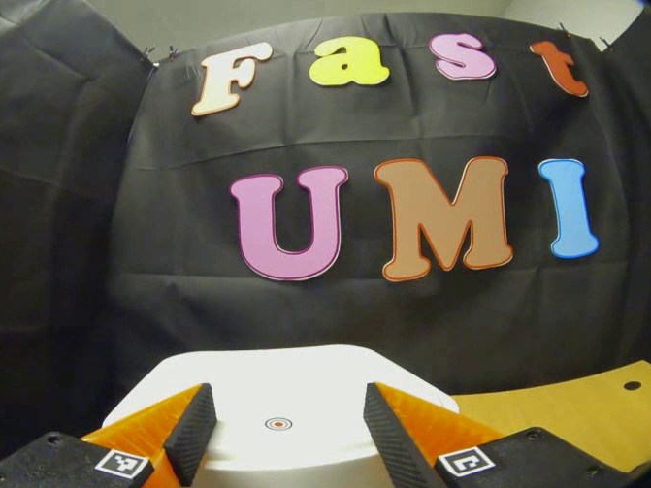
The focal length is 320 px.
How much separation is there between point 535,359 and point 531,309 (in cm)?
16.4

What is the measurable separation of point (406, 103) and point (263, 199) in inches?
17.55

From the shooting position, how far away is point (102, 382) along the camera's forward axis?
24.78 inches

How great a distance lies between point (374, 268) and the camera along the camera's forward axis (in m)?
0.655

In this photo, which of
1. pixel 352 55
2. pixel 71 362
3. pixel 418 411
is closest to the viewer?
pixel 418 411

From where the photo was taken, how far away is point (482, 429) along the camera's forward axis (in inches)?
3.42

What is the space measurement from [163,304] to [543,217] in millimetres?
1004

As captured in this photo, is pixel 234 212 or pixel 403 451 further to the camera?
pixel 234 212

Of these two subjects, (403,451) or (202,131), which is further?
(202,131)

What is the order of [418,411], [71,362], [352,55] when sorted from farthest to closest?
1. [352,55]
2. [71,362]
3. [418,411]

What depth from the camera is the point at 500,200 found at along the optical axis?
0.605 m

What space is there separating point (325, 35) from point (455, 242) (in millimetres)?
781

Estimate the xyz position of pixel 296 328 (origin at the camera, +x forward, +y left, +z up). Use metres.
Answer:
(0.688, 0.065, -0.224)

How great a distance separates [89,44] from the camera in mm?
486

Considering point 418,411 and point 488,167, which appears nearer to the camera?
point 418,411

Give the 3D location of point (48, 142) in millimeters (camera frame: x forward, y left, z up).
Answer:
(451, 630, 273)

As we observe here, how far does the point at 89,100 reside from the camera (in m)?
0.564

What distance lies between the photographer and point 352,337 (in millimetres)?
669

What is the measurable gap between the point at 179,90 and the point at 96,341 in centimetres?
91.8

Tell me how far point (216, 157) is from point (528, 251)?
81.5cm

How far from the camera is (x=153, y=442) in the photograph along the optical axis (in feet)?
0.252

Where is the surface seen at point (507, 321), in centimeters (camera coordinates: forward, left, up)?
(60.7, -43.1, -20.2)

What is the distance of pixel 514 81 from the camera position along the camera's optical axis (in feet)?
1.939
